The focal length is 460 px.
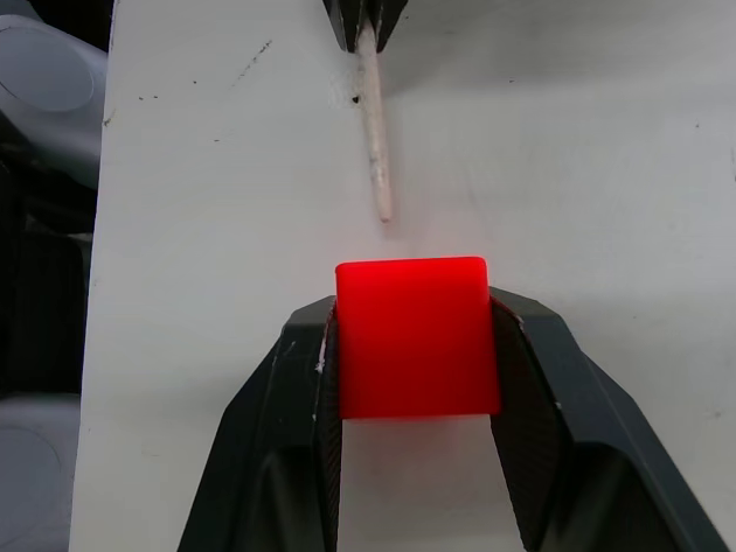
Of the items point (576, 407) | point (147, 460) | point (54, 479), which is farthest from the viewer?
point (54, 479)

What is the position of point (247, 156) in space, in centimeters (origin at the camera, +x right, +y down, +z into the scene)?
(-3.2, -3.2, 12.1)

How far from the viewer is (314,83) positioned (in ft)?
0.410

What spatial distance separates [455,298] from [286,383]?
0.035 m

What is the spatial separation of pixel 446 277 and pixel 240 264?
5.4 centimetres

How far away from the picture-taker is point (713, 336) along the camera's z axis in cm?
10.3

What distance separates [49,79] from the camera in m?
0.279

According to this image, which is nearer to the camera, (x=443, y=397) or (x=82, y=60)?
(x=443, y=397)

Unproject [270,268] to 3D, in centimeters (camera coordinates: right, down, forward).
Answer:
(-2.4, -0.2, 11.3)

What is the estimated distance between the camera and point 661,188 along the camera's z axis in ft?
0.370

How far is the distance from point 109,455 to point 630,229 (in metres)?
0.134

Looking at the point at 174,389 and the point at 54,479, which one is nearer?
the point at 174,389

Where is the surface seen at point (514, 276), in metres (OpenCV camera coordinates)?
(0.035, 0.000, 0.109)

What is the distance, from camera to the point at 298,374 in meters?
0.068

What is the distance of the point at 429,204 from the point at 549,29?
0.063 metres

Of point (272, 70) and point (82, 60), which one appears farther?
point (82, 60)

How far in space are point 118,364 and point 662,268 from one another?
0.132 metres

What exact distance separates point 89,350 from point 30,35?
0.278 m

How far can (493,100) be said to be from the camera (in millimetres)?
121

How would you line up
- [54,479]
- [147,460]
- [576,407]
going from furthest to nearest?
[54,479], [147,460], [576,407]

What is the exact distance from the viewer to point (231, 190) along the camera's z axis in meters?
0.118

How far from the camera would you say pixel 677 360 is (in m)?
0.103

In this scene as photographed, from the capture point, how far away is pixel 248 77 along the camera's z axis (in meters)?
0.128
